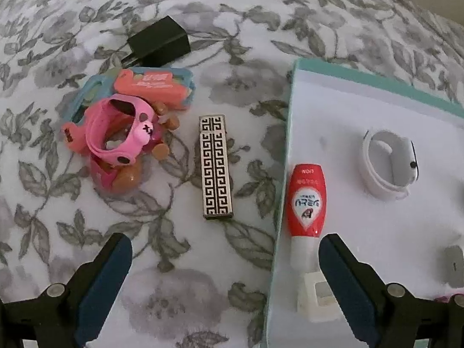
In the camera's image, would moving the black adapter straight to the right head it toward the red tube? -> Yes
In the camera view, does sliding the black adapter toward the red tube mean moving it right or left? -> Right
